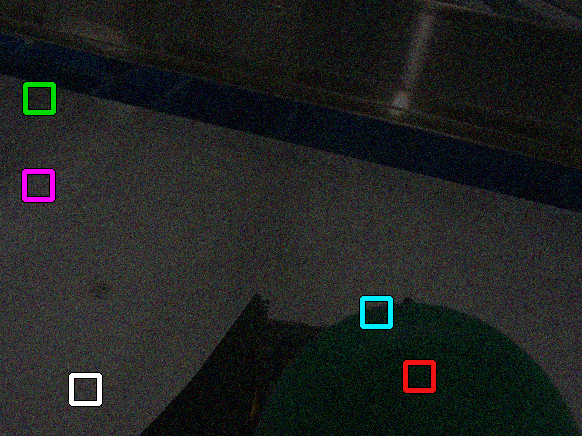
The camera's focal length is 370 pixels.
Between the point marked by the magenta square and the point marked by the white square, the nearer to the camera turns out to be the point marked by the white square.
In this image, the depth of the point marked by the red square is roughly 0.059 m.
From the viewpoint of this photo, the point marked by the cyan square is 0.067 m away.
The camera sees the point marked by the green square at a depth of 0.428 m.
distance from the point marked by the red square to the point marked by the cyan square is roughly 0.013 m
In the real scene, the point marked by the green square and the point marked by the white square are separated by 0.361 m, point to point.
